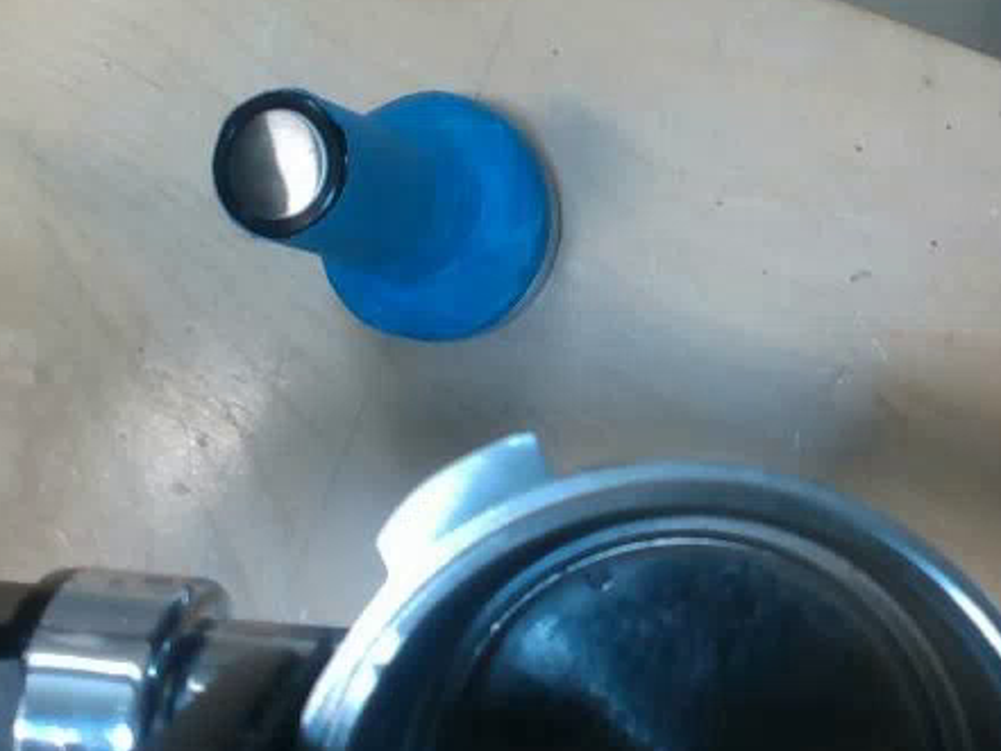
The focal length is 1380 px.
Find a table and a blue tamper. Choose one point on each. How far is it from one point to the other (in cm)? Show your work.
Table: at (836, 271), depth: about 27.3 cm
Blue tamper: at (416, 214), depth: about 25.2 cm
Offset across the image: about 7.9 cm
Depth offset = 27.3 - 25.2 = 2.1 cm
Straight-line distance = sqrt(offset across the image^2 + depth offset^2) = sqrt(7.9^2 + 2.1^2) = 8.2 cm
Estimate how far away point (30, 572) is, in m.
0.317
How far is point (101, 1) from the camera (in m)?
0.316
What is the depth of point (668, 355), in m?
0.281
